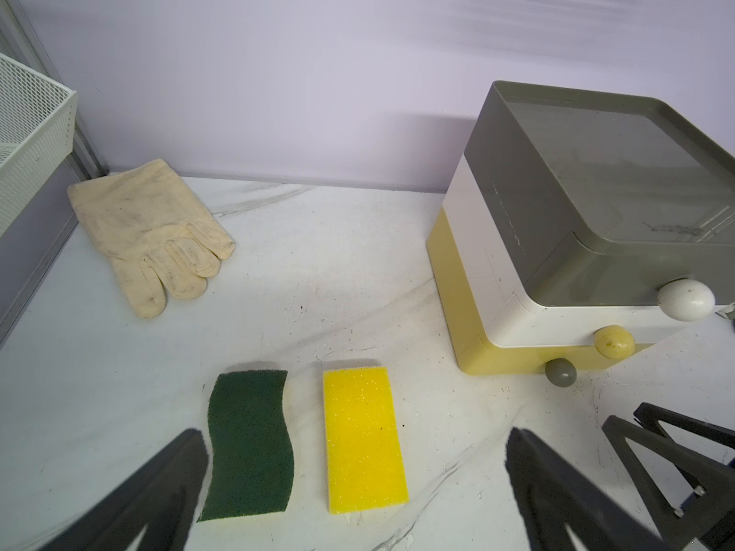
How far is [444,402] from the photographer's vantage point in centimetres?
34.3

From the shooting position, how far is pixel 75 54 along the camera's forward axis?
38.1cm

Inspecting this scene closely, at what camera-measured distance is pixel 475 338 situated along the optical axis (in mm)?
328

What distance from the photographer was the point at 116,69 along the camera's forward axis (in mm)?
397

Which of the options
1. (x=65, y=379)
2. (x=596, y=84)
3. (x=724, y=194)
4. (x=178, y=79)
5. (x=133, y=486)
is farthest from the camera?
(x=596, y=84)

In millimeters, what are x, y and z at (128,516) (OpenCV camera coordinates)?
(-50, 47, 64)

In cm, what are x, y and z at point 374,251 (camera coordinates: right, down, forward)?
(0.9, -3.3, 45.0)

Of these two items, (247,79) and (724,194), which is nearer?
(724,194)

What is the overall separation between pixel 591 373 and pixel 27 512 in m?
0.568

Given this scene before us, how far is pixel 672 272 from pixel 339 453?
0.284 m

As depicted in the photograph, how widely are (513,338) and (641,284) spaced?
9.8 cm

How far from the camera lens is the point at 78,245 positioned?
0.384m

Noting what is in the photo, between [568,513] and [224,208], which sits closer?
[568,513]

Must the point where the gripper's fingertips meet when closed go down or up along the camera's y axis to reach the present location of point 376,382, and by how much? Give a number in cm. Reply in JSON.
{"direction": "down", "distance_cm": 5.5}

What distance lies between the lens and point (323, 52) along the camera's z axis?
401 millimetres

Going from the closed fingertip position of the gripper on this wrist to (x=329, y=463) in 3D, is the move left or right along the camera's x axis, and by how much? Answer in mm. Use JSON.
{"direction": "left", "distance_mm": 32}

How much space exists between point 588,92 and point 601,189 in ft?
0.468

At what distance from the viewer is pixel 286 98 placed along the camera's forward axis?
44.0 cm

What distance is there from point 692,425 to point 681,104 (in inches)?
19.10

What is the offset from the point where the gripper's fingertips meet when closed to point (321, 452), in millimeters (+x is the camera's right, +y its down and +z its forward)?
(-42, 110, 202)

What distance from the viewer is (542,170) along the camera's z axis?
0.772 feet

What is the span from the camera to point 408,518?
0.279m

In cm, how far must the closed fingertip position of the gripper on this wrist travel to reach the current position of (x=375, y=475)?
21.5

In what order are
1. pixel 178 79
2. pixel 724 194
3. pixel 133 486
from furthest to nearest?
pixel 178 79
pixel 724 194
pixel 133 486

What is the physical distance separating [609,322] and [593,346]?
0.056 meters

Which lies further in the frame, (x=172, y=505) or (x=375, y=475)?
(x=375, y=475)

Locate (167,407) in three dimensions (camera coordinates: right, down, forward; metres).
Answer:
(-0.195, 0.121, 0.299)
